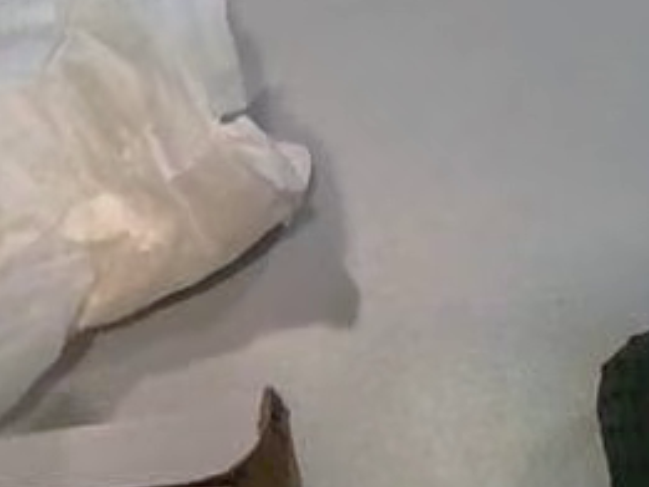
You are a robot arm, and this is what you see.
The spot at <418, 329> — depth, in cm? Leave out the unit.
12.7
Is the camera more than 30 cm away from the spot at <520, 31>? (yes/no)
No
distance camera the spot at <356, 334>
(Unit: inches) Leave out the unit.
5.1
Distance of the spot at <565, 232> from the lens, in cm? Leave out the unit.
12.8
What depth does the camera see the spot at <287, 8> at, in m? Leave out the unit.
0.178
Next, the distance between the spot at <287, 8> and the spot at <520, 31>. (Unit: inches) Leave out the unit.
1.7
